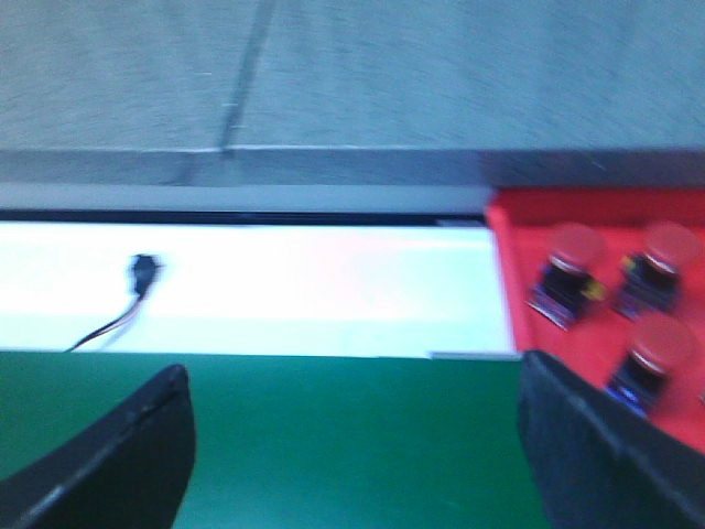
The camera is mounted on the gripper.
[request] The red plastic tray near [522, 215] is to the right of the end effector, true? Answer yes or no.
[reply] yes
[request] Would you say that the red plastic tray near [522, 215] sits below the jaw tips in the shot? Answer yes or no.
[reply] No.
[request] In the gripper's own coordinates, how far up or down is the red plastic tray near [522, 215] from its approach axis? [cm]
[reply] Go 6.5 centimeters down.
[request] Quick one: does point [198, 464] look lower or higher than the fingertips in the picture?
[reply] In the picture, point [198, 464] appears lower than the fingertips.
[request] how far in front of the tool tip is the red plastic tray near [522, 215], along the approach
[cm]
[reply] About 35.5 centimeters, forward only.
